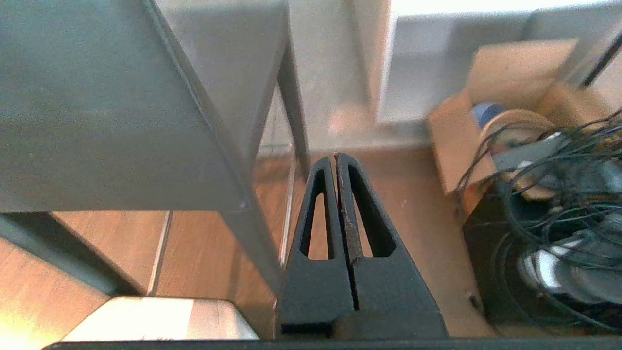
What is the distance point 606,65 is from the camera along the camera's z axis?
75.5 cm

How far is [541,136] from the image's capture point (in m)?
0.763

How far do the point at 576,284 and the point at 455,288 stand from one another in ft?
1.102

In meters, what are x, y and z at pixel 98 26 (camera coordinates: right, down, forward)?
(-0.125, -0.086, 0.174)

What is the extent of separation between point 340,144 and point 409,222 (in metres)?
0.378

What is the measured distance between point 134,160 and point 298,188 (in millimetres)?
766

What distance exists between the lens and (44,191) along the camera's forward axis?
30.0 centimetres

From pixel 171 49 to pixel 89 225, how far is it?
41.68 inches

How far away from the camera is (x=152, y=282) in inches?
31.58

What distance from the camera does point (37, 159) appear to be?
260 mm

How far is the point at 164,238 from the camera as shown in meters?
0.825

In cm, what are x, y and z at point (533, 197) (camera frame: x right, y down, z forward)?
(42.8, 4.2, 60.7)

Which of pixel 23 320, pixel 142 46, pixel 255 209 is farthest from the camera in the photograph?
pixel 23 320

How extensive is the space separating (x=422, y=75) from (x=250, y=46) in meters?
0.797

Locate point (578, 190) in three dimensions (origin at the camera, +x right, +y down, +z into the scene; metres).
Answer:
(0.481, 0.027, 0.565)

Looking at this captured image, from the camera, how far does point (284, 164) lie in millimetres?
1084

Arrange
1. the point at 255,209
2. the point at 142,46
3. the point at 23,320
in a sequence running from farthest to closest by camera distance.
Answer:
the point at 23,320
the point at 255,209
the point at 142,46

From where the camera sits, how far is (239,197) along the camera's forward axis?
319mm

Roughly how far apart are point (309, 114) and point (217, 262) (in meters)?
0.651

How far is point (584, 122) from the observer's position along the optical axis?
29.54 inches

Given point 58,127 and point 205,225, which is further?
point 205,225

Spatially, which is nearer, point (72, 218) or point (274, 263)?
point (274, 263)
